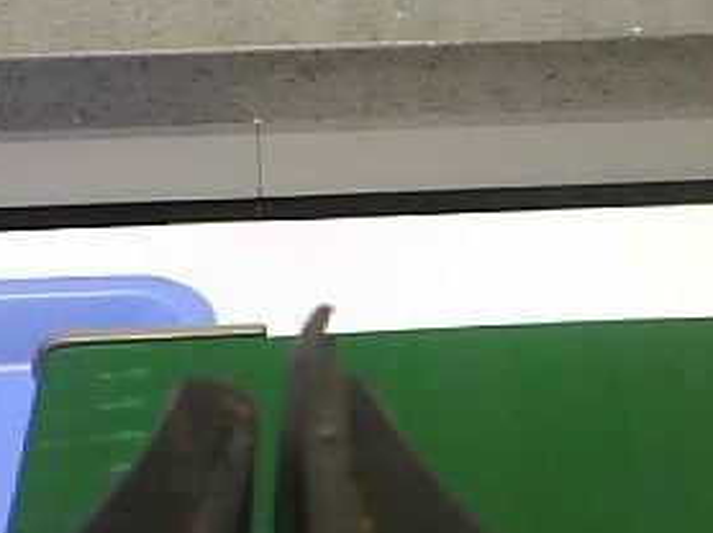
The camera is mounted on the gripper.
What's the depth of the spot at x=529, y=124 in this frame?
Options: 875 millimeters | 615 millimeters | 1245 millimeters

615 millimeters

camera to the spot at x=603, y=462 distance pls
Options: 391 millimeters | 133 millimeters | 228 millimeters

391 millimeters

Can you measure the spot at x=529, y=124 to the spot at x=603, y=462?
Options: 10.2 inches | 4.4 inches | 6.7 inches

10.2 inches

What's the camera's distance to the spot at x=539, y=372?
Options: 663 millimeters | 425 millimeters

425 millimeters

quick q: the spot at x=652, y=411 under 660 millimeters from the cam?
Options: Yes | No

Yes

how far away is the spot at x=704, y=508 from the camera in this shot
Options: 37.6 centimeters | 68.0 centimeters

37.6 centimeters

